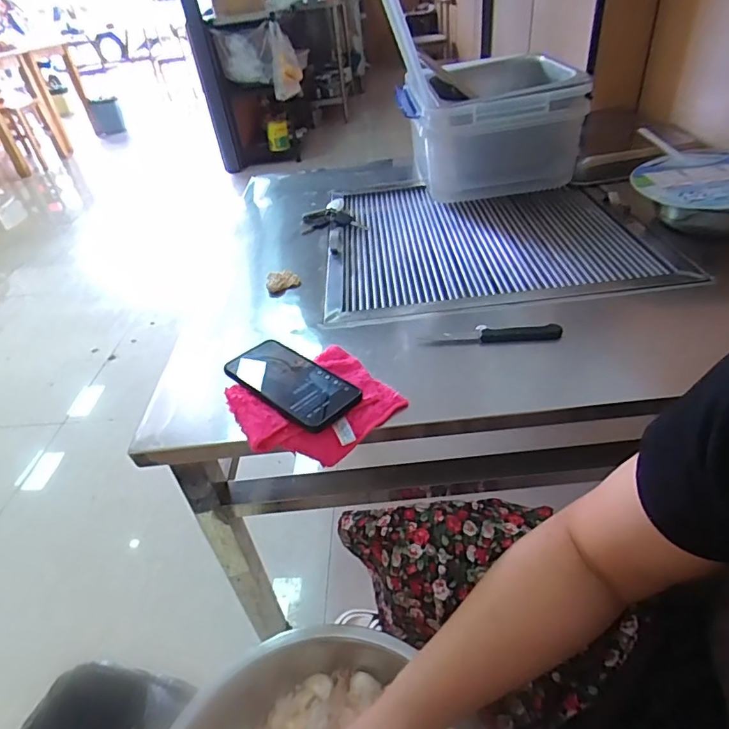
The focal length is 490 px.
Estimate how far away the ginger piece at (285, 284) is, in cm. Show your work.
Edges: (266, 283), (301, 283)
True size across the view ≈ 5.4 cm
Size in pixels = 301 − 266 = 35 px
Distance = focal length × true size / size in pixels = 490 × 5.4 / 35 = 75.6 cm
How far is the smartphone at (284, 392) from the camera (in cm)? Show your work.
Edges: (241, 355), (343, 415)
True size across the view ≈ 12.7 cm
Size in pixels = √((343 − 241)² + (415 − 355)²) = 118 px
Distance = focal length × true size / size in pixels = 490 × 12.7 / 118 = 52.7 cm
